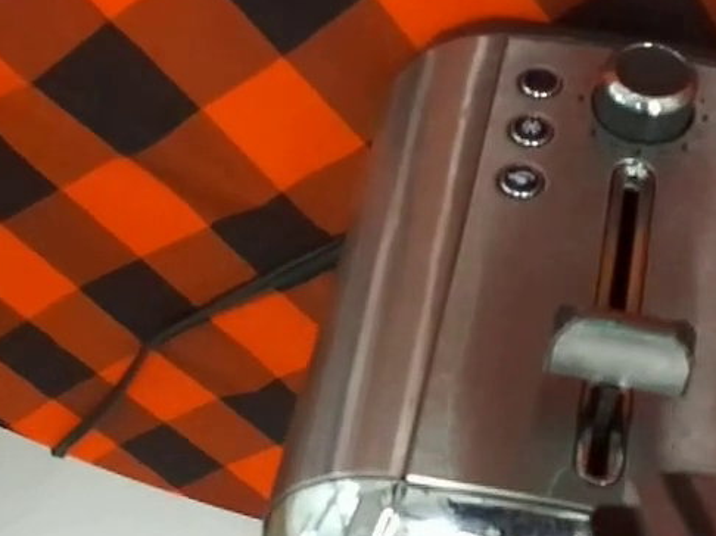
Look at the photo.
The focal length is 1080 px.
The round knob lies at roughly 27.8 centimeters from the camera.
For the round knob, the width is 2.6 centimeters.
